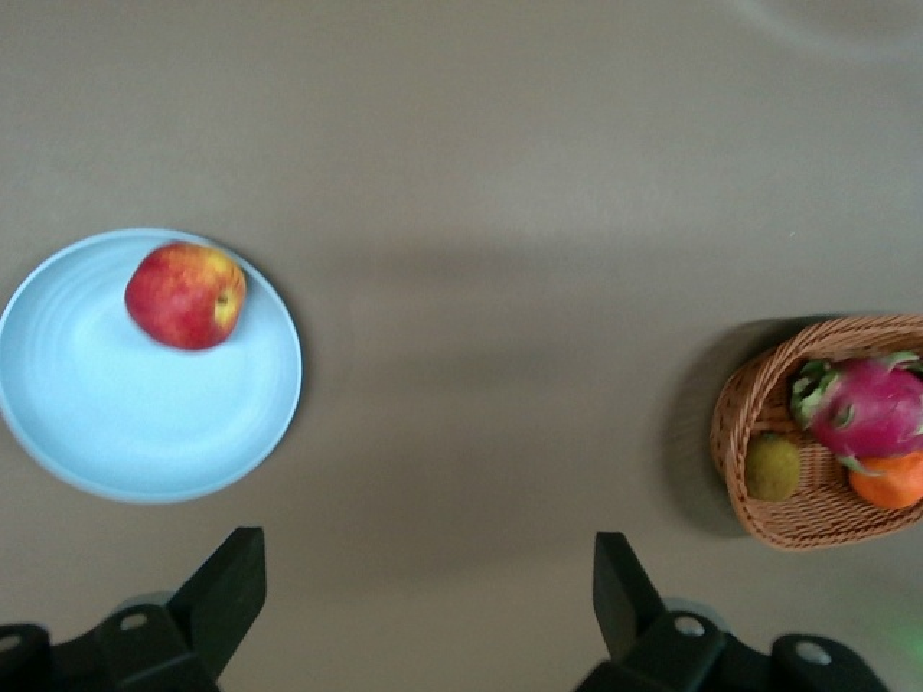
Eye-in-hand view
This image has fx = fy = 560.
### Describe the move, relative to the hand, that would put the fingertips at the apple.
168 mm to the left, 85 mm up, 200 mm forward

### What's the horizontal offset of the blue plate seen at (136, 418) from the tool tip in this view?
239 mm to the left

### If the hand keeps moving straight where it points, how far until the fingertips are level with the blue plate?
255 mm

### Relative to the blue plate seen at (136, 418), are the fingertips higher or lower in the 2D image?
lower

